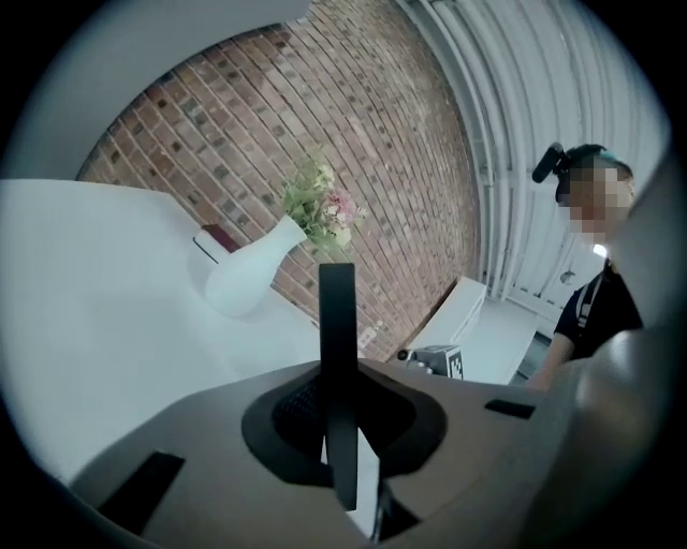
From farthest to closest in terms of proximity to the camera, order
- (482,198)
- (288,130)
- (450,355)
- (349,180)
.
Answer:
(482,198) > (349,180) > (288,130) > (450,355)

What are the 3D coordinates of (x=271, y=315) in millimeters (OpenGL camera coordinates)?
(-197, -121, -412)

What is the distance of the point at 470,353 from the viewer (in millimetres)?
1806

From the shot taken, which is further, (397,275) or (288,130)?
(397,275)

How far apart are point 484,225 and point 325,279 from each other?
220.6 cm

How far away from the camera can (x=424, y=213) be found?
916mm

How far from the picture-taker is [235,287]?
0.229 meters

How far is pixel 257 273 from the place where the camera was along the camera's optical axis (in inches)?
9.94

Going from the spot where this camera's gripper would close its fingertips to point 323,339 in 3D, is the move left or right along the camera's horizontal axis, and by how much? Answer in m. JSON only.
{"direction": "left", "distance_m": 0.020}

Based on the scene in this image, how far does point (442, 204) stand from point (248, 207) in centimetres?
115.9

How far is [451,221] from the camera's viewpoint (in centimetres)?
110.3

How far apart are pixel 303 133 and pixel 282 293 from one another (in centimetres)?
62.7

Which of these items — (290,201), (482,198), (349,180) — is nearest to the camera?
(290,201)

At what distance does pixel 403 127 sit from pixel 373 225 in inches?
21.82

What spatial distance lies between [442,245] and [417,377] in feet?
4.372

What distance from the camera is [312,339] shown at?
1.710 feet

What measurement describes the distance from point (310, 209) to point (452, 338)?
1510 mm

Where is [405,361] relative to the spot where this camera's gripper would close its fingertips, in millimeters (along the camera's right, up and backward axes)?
(86, -84, -108)

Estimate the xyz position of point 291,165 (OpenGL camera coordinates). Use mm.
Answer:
(-183, 376, -498)

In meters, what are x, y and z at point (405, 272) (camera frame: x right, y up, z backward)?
(0.402, -0.008, -1.015)

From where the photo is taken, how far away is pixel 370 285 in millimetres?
897

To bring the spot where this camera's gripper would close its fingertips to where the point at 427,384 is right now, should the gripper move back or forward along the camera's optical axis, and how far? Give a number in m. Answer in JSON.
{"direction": "back", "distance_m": 0.050}

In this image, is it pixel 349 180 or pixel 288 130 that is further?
pixel 349 180

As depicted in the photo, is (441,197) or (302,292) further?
(441,197)

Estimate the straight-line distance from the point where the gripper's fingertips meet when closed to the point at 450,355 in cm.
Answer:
16.1

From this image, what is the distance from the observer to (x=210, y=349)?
167mm

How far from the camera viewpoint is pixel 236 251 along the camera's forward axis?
248mm
